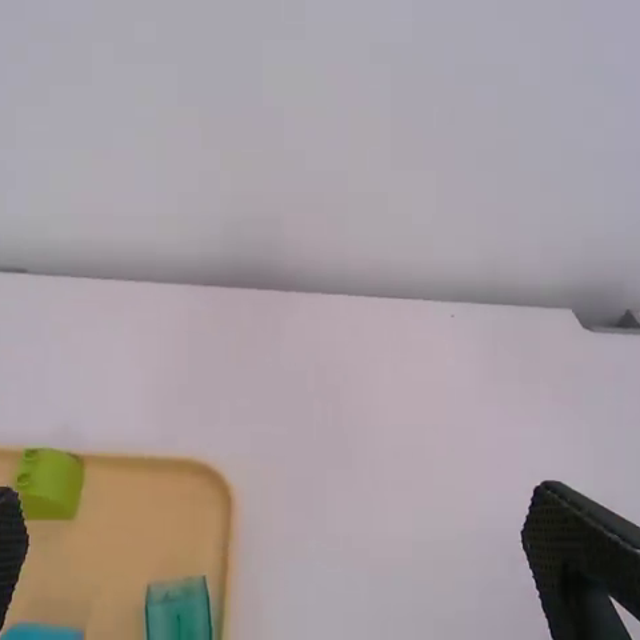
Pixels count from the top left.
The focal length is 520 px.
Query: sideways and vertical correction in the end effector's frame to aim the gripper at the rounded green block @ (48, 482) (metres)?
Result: To line the gripper up with the rounded green block @ (48, 482) in its own frame, it should move 0.135 m left and 0.148 m down.
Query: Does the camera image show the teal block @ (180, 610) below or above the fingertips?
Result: The teal block @ (180, 610) appears below the fingertips in the camera image.
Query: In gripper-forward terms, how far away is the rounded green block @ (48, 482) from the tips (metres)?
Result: The rounded green block @ (48, 482) is 0.167 m ahead.
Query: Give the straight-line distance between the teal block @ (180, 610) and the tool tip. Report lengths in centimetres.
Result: Looks like 22.2 cm.
